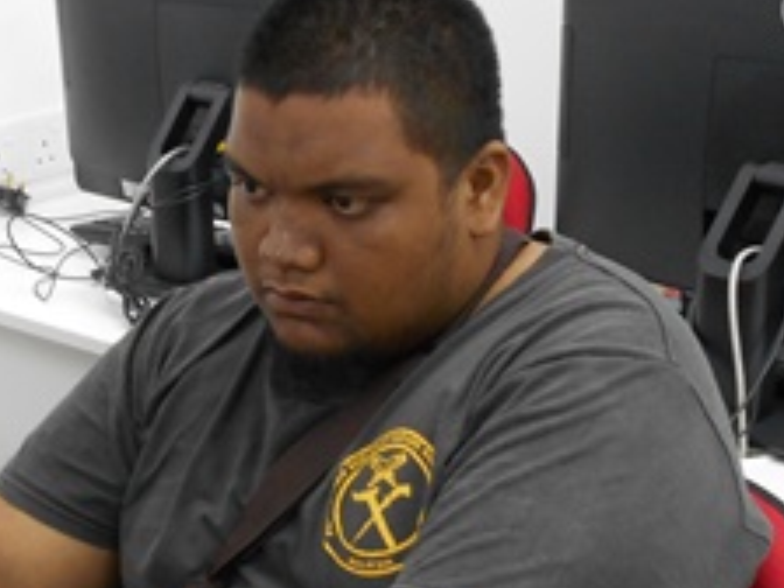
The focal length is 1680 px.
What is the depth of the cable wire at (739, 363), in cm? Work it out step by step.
Edges: (754, 244), (740, 456)
Real size ≈ 18.2 cm
Size in the image = √((754 - 740)² + (456 - 244)²) = 212 px
Depth = focal length · real size / size in the image = 1680 · 18.2 / 212 = 144.2 cm
